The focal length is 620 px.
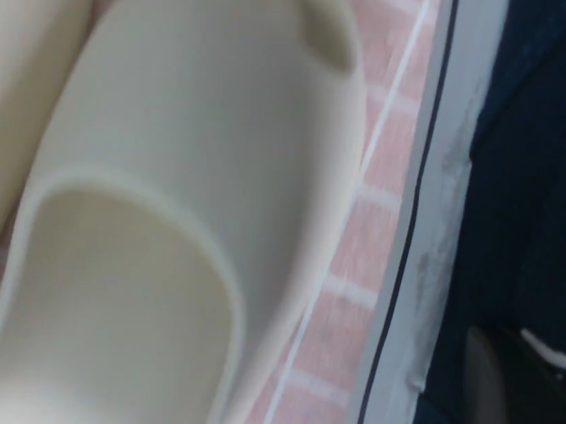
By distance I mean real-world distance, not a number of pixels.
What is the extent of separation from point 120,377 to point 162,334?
0.072 ft

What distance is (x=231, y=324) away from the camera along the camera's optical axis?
19.7 cm

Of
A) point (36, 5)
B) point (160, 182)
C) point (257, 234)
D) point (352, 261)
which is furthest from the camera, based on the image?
point (352, 261)

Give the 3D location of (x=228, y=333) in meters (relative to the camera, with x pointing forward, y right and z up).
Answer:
(0.199, -0.018, -0.039)

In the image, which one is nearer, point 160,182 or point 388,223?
point 160,182

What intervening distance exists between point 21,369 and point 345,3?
0.613 feet

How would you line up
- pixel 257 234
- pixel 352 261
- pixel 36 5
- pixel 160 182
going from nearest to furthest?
pixel 160 182 < pixel 257 234 < pixel 36 5 < pixel 352 261

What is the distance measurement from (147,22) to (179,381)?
0.13m

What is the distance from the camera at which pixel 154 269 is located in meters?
0.24

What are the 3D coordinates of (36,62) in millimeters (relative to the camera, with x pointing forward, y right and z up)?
(217, -85, 52)

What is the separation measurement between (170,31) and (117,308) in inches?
4.13

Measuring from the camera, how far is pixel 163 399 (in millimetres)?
232

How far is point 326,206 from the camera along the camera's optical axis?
23.4 centimetres

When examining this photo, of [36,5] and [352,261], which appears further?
[352,261]

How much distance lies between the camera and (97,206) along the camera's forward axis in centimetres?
23.1

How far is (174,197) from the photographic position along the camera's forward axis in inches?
6.80

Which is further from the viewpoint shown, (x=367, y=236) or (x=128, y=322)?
(x=367, y=236)

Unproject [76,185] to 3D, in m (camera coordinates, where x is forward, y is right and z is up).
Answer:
(0.174, -0.058, 0.007)

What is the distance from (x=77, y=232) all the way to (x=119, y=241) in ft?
0.05

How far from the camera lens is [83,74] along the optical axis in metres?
0.19

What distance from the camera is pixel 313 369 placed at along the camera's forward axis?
0.26 m

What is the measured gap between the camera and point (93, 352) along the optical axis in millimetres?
232

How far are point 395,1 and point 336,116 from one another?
8.0 centimetres
